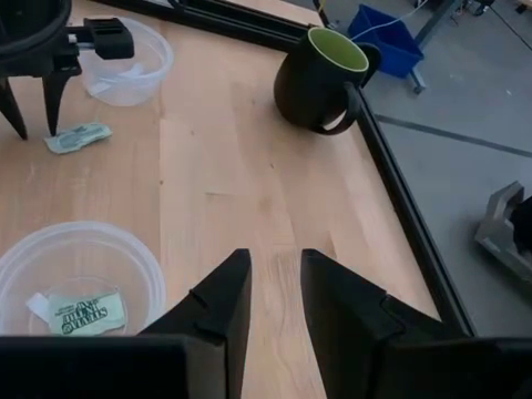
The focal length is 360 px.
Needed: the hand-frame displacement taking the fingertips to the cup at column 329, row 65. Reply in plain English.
9.2 cm to the right, 5.7 cm up and 34.1 cm forward, relative to the hand.

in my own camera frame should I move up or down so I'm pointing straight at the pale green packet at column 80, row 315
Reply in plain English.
Direction: down.

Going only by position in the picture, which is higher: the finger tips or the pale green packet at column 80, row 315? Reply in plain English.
The finger tips are higher in the picture.

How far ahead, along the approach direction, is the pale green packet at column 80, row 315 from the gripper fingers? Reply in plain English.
I'd say 11.6 cm.

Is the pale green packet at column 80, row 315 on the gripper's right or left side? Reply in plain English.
That's left.

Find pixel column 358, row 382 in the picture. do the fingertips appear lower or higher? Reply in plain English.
The fingertips are higher in the picture.

